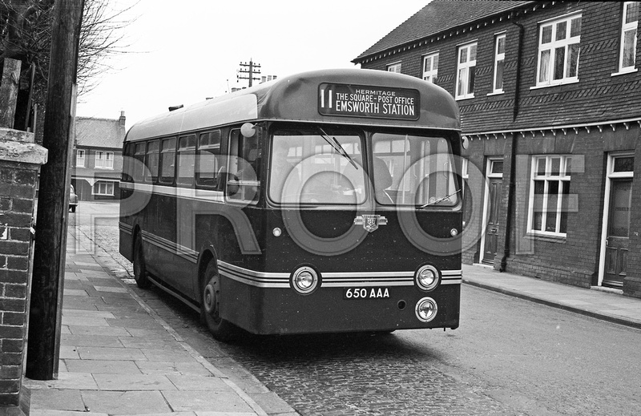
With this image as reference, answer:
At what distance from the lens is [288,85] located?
26.3 ft

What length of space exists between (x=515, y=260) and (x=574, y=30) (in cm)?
652

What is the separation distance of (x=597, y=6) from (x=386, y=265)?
1331 cm

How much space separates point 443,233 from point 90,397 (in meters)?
4.30

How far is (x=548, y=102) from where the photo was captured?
2072 cm

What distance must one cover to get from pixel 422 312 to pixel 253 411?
2948 mm

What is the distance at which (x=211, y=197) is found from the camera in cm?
952

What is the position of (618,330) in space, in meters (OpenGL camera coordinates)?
(4.96, -2.04, -12.62)

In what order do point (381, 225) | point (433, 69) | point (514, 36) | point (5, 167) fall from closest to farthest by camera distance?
point (5, 167) → point (381, 225) → point (514, 36) → point (433, 69)

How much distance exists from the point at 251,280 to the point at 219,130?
7.60ft

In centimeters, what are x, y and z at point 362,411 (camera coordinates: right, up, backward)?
(36, -174, -649)

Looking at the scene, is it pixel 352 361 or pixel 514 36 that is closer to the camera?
pixel 352 361

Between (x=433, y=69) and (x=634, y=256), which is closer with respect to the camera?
(x=634, y=256)

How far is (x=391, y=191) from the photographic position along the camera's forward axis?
27.5 ft

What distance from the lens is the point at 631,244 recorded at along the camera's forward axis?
17203 mm

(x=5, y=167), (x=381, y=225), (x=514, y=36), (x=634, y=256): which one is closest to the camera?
(x=5, y=167)

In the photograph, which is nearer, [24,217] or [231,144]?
[24,217]

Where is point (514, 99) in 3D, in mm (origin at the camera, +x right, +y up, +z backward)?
(5643, 3155, -22141)

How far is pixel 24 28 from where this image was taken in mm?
13453

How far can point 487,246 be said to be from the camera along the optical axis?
2361 centimetres

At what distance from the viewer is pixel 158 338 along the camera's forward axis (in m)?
9.11

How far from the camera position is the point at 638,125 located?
56.5ft

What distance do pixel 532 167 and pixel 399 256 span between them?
13.9 meters
